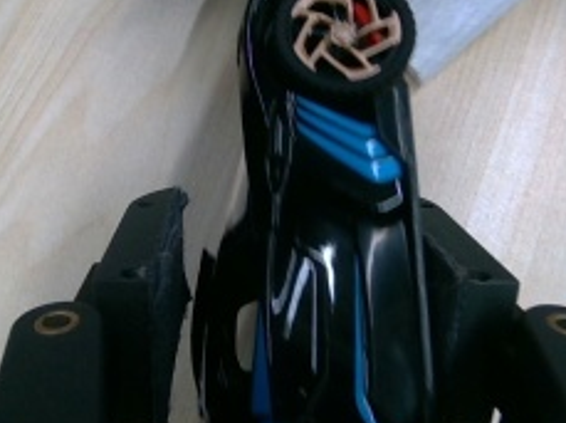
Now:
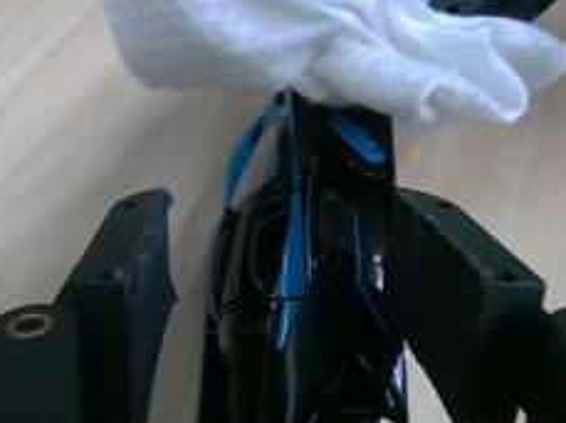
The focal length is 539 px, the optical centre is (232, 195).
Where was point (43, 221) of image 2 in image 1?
[57, 178]
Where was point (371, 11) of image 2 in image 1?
out of view
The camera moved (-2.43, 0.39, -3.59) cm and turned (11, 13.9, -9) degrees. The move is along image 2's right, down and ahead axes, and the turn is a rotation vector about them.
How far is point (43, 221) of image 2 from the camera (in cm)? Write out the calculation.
In image 1: (57, 178)
Lens distortion: small
Without the rotation = (57, 178) rotated by (-11, -13.9, 9) degrees = (-108, 244)
Parallax in x = -108 − 43 = -151 px
Pixels from centre = -108 − 232 = -340 px
Depth = (focal length × move right − pixels from centre × move ahead) / parallax = (539 × (-2.43) − (-340) × (-3.59)) / (-151) = (-1309.77 − 1220.6) / (-151) = -2530.37 / (-151) = 16.8 cm
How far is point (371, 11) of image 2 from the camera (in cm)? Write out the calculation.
In image 1: out of view, so can't triangulate
Depth by eye ≈ 9.5 cm
